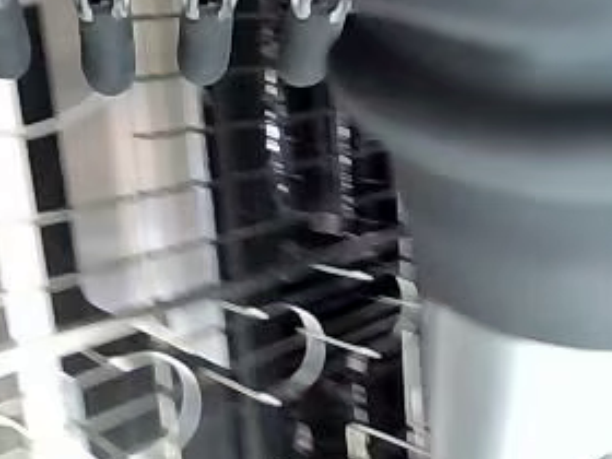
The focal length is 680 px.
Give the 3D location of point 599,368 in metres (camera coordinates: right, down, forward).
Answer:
(0.025, 0.012, 0.065)

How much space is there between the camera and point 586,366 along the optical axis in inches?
2.56

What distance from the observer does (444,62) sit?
53 mm

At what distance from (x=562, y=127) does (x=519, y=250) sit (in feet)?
0.040

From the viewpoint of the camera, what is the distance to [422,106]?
5.5cm

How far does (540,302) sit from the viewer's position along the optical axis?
0.062 metres

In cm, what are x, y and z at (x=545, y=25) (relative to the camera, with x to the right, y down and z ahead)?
(1.5, -1.3, 4.6)

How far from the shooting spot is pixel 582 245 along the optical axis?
5.7cm

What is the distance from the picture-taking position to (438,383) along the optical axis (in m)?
0.076

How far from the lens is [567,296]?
6.0 cm

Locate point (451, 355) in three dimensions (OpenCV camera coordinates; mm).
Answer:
(14, 13, 72)

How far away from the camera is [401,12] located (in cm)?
5.2

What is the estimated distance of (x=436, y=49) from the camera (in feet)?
0.175
